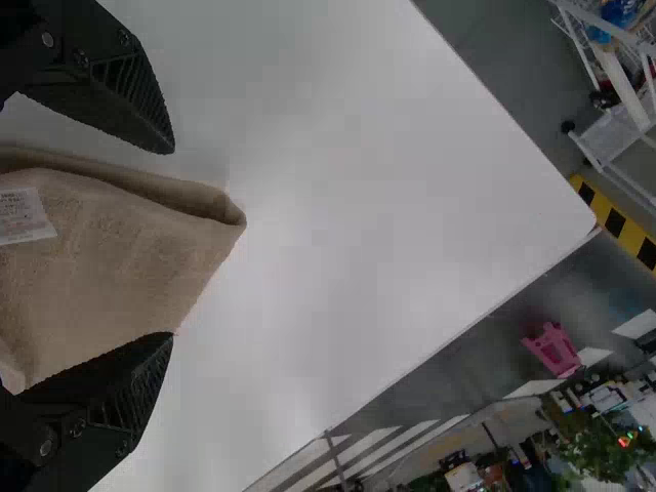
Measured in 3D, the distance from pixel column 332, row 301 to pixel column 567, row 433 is 890.9 cm.
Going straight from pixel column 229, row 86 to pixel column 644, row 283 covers 509.4 cm.
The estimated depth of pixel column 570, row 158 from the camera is 185.4 cm.
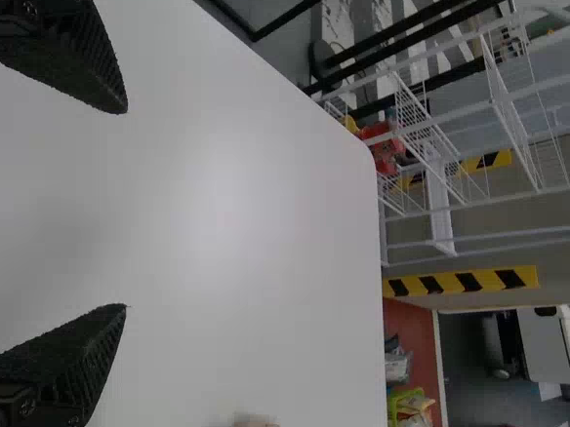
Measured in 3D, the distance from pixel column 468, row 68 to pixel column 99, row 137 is 188.4 cm.
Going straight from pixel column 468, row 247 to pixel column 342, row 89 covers 111.9 cm.
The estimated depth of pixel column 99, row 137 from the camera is 27.2 cm.
